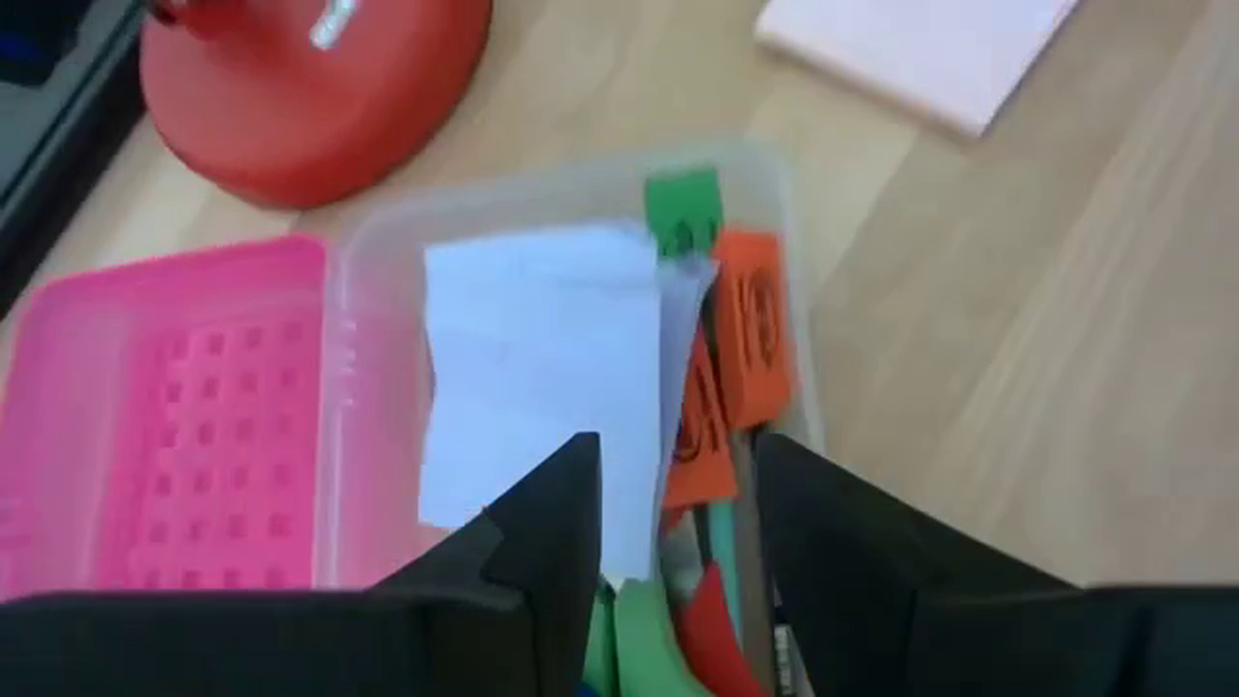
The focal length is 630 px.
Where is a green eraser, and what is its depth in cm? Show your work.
Pixel: (680, 206)
Opposite edges: (677, 171), (691, 252)
Size in pixels = √((691 − 677)² + (252 − 171)²) = 82 px
Physical size ≈ 2.2 cm
Distance = focal length × physical size ÷ size in pixels = 630 × 2.2 ÷ 82 = 16.9 cm
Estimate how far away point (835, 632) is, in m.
0.076
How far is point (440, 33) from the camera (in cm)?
21.7
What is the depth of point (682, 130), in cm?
20.4
